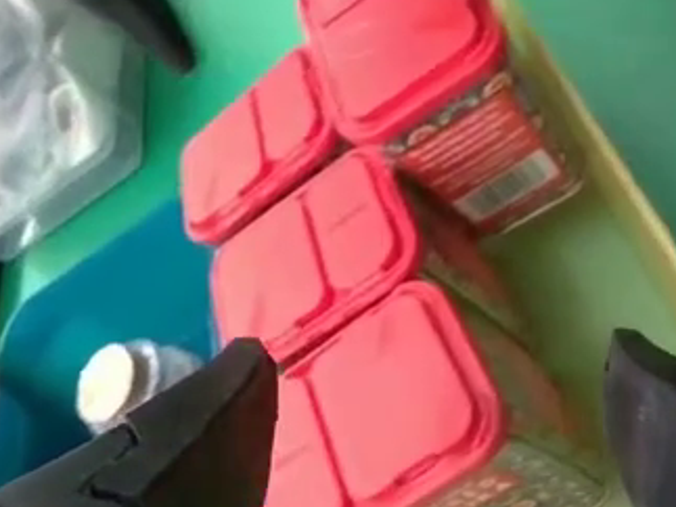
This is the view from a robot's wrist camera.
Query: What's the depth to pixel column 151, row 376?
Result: 9.9 inches.
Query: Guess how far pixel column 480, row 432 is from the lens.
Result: 5.4 inches.
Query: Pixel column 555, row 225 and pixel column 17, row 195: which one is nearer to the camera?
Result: Pixel column 555, row 225.
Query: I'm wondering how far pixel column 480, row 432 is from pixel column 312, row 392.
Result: 1.7 inches.
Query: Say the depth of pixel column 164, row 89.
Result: 18.2 inches.
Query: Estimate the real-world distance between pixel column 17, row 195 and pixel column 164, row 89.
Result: 4.6 inches.
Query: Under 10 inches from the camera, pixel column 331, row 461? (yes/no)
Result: Yes.
